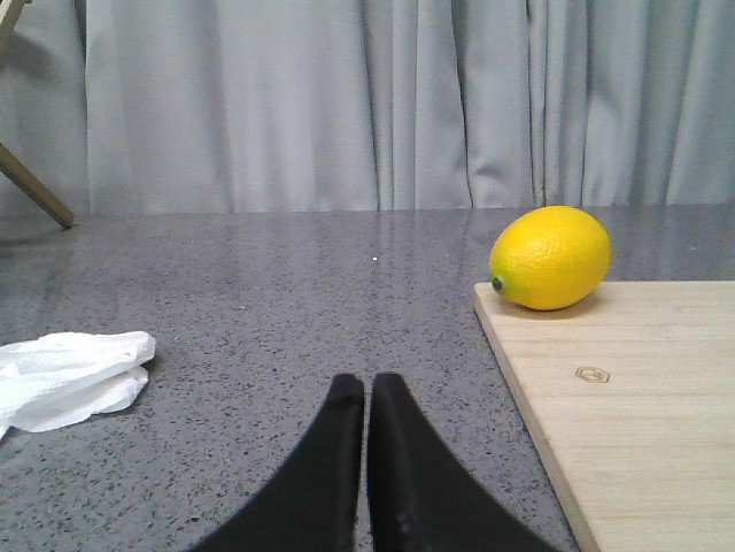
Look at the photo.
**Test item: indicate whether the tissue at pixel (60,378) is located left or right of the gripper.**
Left for the tissue at pixel (60,378).

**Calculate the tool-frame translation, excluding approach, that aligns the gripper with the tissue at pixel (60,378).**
Move 16.3cm left and 10.0cm down.

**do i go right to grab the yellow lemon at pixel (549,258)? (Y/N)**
Y

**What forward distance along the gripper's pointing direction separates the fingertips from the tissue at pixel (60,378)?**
17.0cm more.

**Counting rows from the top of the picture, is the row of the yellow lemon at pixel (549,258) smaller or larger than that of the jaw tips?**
The row number is smaller for the yellow lemon at pixel (549,258).

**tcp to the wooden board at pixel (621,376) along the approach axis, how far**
About 15.9cm.

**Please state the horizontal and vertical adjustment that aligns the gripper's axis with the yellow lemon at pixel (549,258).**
You'd move 11.5cm right and 5.4cm down.

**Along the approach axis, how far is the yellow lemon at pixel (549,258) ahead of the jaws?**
22.8cm along the approach axis.

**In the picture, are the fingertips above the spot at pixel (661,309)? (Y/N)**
N.

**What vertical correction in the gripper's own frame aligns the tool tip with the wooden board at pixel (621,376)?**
You'd move 9.4cm down.

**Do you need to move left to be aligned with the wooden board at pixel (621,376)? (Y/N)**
N

